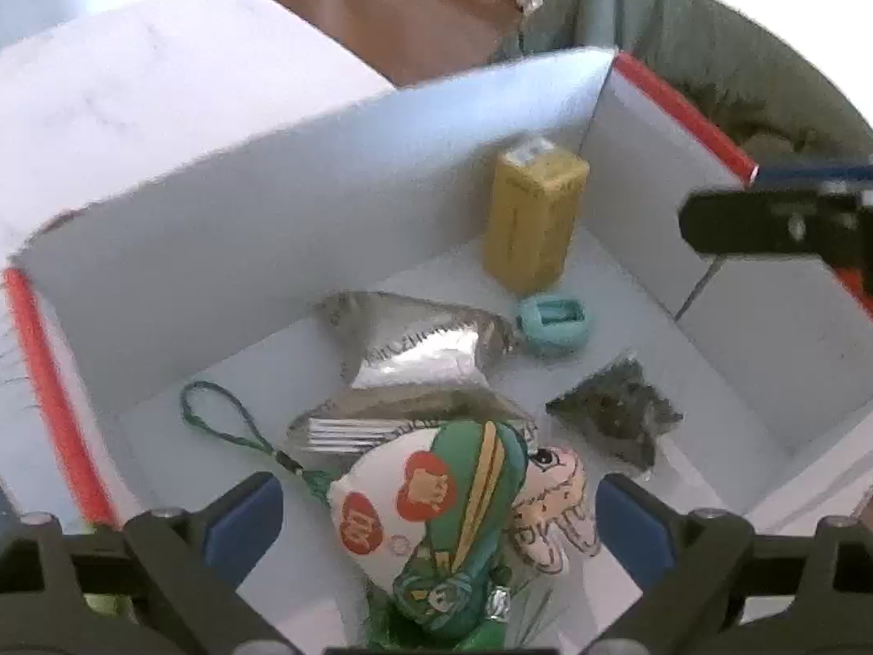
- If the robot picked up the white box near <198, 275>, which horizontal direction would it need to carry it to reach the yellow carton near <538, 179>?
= right
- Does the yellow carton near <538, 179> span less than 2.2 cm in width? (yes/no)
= No
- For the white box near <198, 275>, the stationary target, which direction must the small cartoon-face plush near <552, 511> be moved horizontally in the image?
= left
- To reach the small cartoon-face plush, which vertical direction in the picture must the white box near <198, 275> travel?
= down
